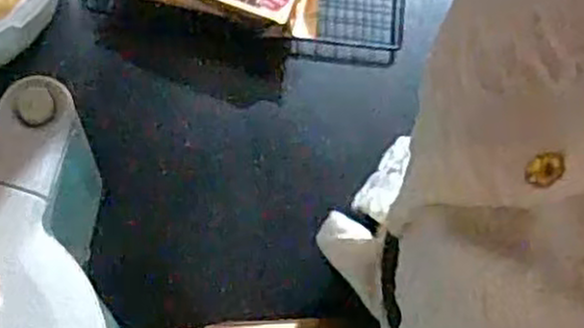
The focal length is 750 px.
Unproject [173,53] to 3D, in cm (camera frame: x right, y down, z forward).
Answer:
(-9.5, -8.9, 59.8)

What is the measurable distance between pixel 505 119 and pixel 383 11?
14.77 inches

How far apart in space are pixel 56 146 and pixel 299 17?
0.32 meters

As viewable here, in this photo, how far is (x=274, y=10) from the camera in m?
0.56

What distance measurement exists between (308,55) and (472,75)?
0.34 m

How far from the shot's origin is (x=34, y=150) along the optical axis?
0.28m

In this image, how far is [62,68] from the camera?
1.869ft

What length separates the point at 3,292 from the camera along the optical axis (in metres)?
0.27

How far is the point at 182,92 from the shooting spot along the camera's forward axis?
594mm

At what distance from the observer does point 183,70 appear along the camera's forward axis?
596 millimetres

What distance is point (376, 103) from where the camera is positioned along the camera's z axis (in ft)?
2.01

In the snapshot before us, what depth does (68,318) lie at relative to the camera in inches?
10.73

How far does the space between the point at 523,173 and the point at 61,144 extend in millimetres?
166

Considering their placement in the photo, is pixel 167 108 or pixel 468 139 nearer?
pixel 468 139

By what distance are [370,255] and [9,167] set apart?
0.743ft

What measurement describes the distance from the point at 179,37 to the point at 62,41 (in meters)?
0.10

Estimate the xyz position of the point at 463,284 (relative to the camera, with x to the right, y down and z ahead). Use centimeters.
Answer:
(5.6, 4.1, 27.6)

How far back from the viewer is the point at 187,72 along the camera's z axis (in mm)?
596

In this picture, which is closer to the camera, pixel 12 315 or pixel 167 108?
pixel 12 315

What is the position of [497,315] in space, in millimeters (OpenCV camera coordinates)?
(63, 48, 258)
